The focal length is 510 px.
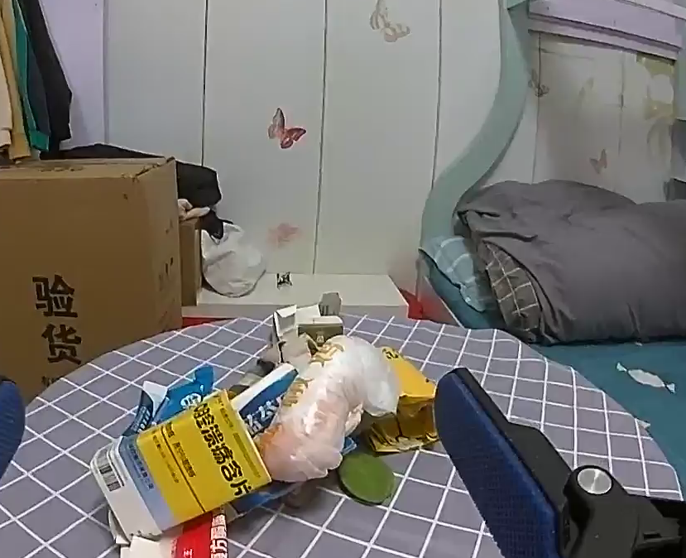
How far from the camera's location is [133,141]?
1572mm

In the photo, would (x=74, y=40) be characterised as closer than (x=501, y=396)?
No

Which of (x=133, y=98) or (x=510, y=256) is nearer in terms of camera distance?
(x=510, y=256)

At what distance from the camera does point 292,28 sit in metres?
1.537

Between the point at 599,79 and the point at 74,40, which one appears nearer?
the point at 74,40

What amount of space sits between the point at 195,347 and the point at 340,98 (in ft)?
4.243

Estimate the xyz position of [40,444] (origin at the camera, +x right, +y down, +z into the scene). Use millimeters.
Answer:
(-229, 138, 336)

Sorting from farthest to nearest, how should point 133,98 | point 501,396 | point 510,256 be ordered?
1. point 133,98
2. point 510,256
3. point 501,396

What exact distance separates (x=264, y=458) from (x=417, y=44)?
1612 mm

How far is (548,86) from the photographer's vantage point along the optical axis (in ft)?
5.562

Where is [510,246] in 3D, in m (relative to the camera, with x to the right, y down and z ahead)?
(0.457, -0.080, 1.335)

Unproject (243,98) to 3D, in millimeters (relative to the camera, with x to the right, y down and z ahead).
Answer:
(-315, -596, 1586)

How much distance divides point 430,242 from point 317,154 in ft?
1.638

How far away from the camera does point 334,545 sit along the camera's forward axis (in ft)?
0.962

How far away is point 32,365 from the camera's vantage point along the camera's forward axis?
104.3 centimetres

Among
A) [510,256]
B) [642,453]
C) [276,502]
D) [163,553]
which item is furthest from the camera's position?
[510,256]

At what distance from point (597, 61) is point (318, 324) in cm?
176.6

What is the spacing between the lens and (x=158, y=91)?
153.4 cm

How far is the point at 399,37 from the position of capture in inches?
62.47

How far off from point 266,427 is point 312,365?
5.3 centimetres

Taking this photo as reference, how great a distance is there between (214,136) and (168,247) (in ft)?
1.999

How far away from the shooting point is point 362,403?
348mm

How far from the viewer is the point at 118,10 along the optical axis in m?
1.424
